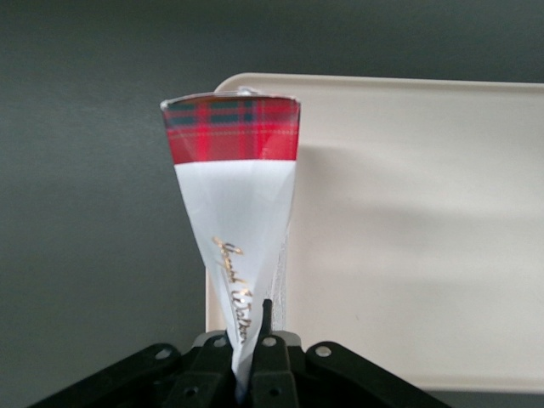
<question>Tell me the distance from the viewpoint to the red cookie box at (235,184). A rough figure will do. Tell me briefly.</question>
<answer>Depth: 123 mm.</answer>
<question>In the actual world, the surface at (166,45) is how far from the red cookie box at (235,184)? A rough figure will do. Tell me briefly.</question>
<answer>Roughly 202 mm.</answer>
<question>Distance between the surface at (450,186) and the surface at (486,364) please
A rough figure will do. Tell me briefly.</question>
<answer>approx 169 mm</answer>
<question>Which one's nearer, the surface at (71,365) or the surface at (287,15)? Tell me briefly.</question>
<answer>That's the surface at (287,15).</answer>
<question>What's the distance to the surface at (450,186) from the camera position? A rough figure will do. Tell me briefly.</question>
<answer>Looks like 280 mm.</answer>
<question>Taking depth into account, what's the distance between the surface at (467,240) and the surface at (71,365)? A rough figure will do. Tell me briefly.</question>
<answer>I get 374 mm.</answer>
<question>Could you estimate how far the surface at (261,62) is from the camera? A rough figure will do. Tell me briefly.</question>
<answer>I'd estimate 267 mm.</answer>
